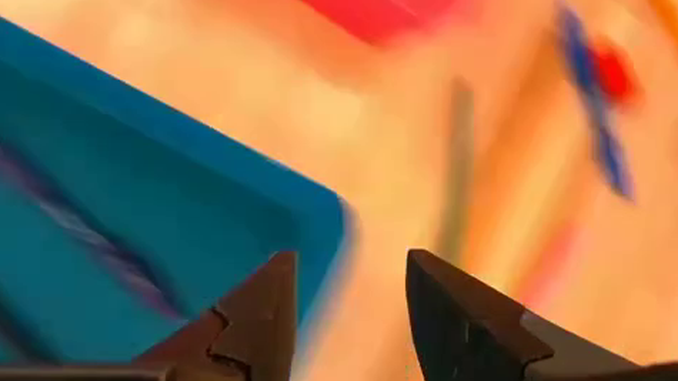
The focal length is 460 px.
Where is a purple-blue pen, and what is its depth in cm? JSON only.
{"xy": [119, 260], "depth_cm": 24.3}
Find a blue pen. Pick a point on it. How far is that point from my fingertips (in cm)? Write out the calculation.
Where the fingertips would meet: pixel (360, 273), depth ≈ 11.0 cm
Blue pen: pixel (578, 59), depth ≈ 32.0 cm
Forward = object depth - fingertip depth = 32.0 - 11.0 = 21.0 cm
Right of the fingertips ≈ 17.2 cm
Down from the fingertips ≈ -11.2 cm
Distance = √(forward² + right² + down²) = √(21.0² + 17.2² + (-11.2)²) = 29.4 cm
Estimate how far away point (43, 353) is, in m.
0.233
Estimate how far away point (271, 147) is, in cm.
26.6
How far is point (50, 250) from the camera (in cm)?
23.5
